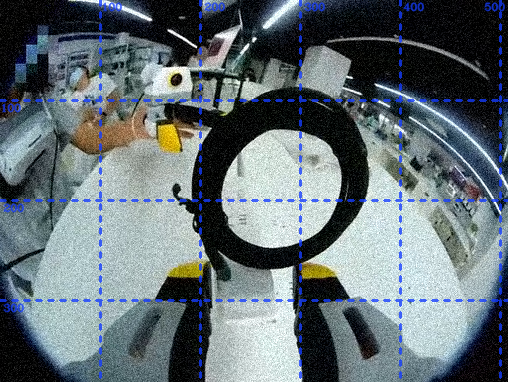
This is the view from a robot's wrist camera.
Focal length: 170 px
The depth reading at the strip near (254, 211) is 226 mm.
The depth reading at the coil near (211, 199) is 82 mm.
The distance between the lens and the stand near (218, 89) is 833 mm.
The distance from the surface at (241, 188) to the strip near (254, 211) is 48 mm.
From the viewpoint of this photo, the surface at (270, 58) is 4049 mm away.
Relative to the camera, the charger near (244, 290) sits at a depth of 144 mm.
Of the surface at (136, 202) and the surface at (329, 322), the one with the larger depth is the surface at (136, 202).
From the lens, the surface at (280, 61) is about 4073 mm away.
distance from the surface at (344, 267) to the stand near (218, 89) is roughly 994 mm
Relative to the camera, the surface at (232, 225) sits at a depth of 202 mm.
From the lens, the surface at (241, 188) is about 258 mm away.
